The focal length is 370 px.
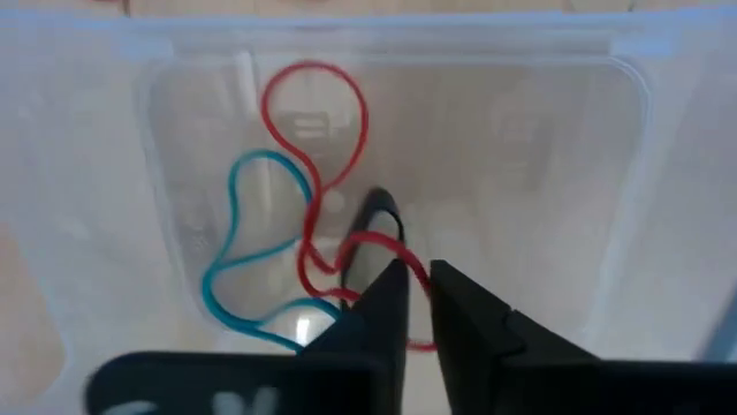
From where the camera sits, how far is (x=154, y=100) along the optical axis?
131 millimetres

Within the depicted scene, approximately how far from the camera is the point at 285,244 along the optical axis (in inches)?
5.85

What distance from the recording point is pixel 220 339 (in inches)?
6.70

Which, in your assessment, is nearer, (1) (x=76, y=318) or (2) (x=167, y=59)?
(2) (x=167, y=59)

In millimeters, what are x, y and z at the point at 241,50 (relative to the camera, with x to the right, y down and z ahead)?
(-43, -53, 122)

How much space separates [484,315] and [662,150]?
4.12 inches

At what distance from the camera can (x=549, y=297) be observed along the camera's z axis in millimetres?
151

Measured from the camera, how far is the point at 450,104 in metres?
0.124

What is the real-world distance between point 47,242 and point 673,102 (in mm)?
244

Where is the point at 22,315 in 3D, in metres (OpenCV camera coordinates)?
(-0.163, 0.048, 0.173)

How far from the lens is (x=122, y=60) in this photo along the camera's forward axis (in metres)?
0.126

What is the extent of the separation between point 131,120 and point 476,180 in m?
0.126

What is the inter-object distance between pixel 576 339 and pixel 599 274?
1.27 inches

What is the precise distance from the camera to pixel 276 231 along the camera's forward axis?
0.147m

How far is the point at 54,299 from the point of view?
0.551ft

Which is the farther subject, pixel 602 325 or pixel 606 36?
pixel 602 325

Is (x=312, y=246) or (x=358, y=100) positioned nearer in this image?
(x=358, y=100)
